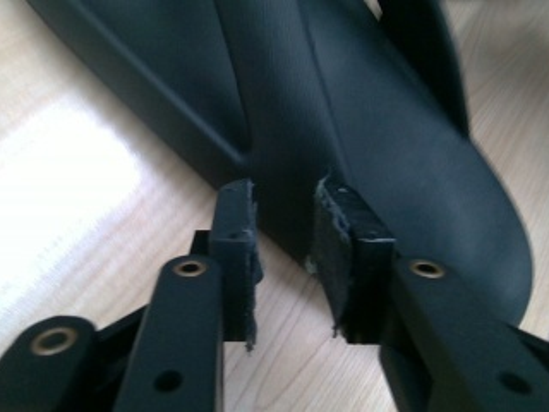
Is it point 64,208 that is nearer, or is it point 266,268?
point 64,208

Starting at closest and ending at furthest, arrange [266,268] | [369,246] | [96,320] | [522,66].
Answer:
[369,246] → [96,320] → [266,268] → [522,66]

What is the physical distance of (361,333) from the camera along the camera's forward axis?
0.267 ft

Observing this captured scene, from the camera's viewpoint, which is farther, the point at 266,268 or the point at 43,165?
the point at 266,268

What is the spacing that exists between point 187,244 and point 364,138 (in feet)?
0.281

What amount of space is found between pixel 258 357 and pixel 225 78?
0.100 m

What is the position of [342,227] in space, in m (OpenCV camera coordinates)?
(0.014, 0.005, 0.082)

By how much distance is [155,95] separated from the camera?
127mm

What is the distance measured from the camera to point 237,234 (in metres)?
0.075

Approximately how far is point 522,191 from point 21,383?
0.240 metres

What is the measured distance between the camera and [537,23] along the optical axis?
0.257 meters

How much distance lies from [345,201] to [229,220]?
2.8 centimetres

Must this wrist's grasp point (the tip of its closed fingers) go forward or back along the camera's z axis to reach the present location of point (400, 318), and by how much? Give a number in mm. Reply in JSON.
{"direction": "back", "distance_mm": 38}

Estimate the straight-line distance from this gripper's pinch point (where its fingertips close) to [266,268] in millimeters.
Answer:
39

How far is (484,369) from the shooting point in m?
0.051

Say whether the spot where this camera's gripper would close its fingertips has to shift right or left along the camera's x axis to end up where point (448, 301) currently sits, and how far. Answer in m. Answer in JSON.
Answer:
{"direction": "right", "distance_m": 0.028}

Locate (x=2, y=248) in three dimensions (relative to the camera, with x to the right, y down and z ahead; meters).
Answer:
(-0.085, 0.013, 0.110)

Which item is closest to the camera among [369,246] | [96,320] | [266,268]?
[369,246]

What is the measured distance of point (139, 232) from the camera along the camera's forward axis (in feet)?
0.418

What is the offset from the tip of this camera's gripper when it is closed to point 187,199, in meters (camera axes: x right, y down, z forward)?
(-0.034, -0.004, 0.025)

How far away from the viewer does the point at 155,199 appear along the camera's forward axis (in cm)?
13.2

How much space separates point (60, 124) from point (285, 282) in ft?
0.328

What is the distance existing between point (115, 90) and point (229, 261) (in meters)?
0.092

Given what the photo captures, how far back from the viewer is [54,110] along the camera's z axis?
12.4 centimetres

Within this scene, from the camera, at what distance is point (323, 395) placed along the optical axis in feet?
0.465

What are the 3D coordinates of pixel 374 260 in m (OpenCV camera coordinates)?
(0.020, 0.011, 0.075)

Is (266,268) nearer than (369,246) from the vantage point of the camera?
No
